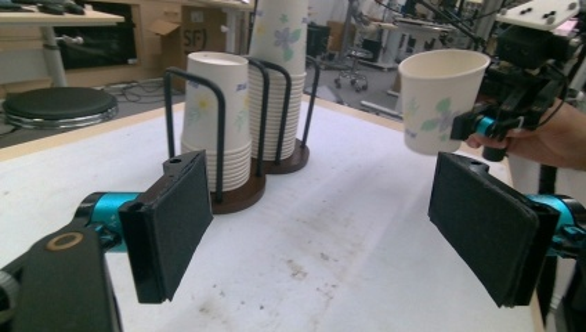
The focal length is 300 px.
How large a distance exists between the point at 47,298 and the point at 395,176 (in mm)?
409

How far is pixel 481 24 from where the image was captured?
59.58 inches

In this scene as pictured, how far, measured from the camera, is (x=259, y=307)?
8.34 inches

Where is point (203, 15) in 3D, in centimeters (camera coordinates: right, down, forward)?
(-75.0, -126.0, 250.4)

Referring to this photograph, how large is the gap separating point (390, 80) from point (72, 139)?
424.8 centimetres

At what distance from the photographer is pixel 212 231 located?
27.2cm

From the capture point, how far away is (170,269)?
0.241 ft

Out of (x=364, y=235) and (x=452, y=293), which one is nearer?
(x=452, y=293)

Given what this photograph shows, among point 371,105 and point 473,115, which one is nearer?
point 473,115

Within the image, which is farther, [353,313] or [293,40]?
[293,40]

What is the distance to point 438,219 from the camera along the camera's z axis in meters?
0.102

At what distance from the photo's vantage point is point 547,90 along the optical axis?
0.854 feet

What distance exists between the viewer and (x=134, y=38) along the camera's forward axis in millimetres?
2644

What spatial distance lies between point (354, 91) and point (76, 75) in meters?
2.651

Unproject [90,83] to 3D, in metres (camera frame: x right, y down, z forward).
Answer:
(-1.689, -0.687, 2.481)

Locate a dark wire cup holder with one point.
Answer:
(238, 198)

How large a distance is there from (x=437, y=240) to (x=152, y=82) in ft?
9.901

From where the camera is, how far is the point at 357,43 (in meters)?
4.105
